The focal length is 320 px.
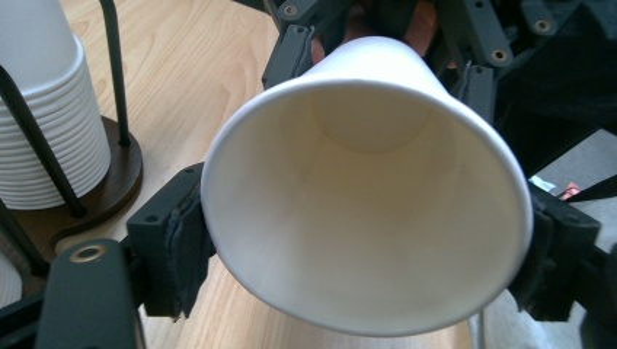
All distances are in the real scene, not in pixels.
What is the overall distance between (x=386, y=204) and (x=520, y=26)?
0.320 ft

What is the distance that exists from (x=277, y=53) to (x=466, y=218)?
3.40 inches

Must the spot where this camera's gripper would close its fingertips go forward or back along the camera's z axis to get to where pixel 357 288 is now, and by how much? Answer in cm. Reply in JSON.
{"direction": "back", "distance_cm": 2.3}

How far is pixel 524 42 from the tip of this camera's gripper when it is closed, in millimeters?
103

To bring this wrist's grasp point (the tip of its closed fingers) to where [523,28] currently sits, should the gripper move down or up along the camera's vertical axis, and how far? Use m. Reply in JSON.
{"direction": "up", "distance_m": 0.067}

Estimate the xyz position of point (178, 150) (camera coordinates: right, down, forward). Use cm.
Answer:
(-11.0, -2.0, 26.5)

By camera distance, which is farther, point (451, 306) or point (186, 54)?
point (186, 54)

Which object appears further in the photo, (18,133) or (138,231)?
(18,133)

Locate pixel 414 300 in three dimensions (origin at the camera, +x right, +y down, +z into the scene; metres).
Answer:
(0.028, 0.033, 0.083)

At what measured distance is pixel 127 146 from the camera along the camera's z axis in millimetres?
240

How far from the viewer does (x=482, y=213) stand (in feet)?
0.25

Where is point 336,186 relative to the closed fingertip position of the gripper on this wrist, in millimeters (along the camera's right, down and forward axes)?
(1, -3, 0)

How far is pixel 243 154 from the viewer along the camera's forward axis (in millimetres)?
82

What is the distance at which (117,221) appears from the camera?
0.697 ft

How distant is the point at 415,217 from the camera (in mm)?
96

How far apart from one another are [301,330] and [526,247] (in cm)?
17.0

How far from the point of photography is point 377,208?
105 millimetres

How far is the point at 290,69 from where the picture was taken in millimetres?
116

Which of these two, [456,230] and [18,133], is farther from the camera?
[18,133]

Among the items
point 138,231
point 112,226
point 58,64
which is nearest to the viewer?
point 138,231

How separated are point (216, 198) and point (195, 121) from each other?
9.33 inches

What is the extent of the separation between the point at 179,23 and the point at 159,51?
71 millimetres

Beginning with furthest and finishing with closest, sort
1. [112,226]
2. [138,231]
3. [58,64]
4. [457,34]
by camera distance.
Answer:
[112,226], [58,64], [457,34], [138,231]

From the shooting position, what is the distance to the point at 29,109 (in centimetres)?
14.5

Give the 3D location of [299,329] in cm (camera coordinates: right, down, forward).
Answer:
(-0.6, 10.0, 20.4)

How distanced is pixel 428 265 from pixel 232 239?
5.3cm

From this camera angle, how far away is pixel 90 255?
2.40 inches
